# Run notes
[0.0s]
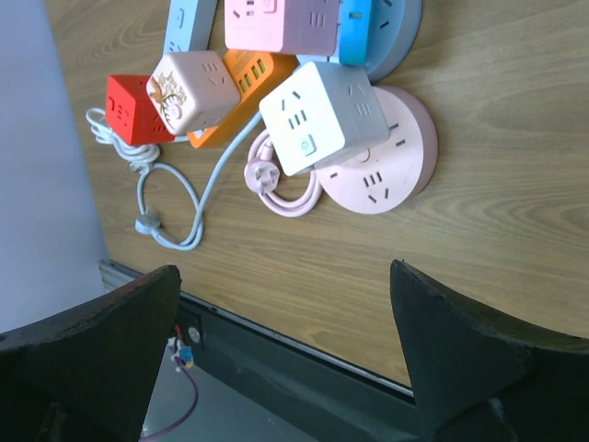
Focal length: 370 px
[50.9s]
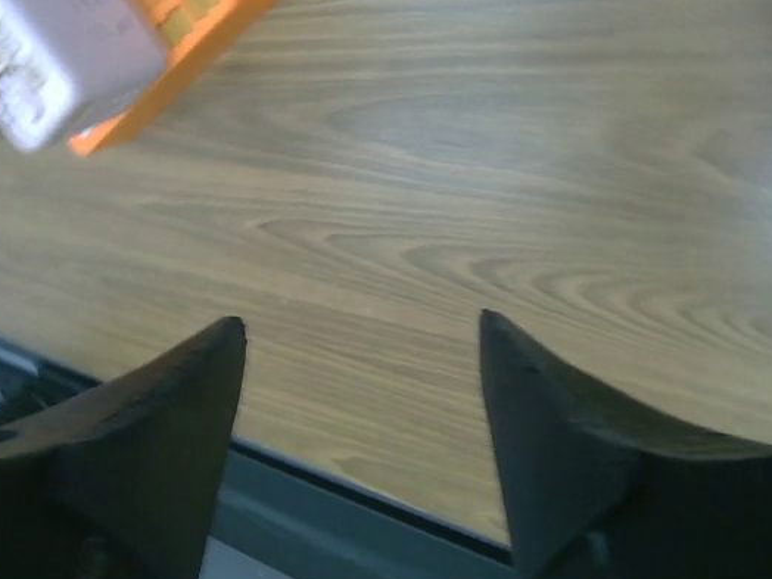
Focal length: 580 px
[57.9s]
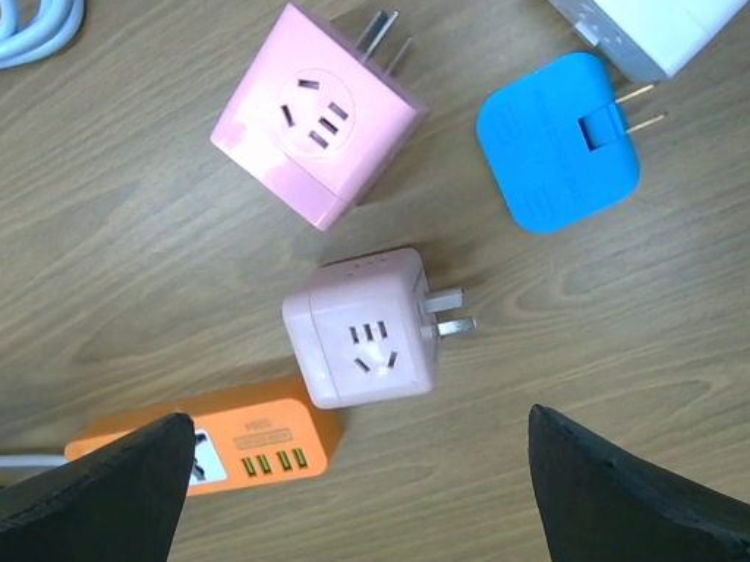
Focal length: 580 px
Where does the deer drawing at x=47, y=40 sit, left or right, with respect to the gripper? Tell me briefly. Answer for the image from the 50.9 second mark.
left
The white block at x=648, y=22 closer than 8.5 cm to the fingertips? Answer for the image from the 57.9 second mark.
nope
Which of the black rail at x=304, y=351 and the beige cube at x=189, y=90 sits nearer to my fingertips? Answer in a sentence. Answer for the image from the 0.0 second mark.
The beige cube is the closer one.
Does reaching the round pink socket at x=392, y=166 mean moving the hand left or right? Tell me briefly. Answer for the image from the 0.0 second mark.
Should be right.
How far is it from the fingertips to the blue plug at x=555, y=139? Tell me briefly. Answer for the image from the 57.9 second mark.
Close to 16.1 cm.
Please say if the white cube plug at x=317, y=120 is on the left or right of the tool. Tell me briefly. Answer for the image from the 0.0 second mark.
Confirmed: right.
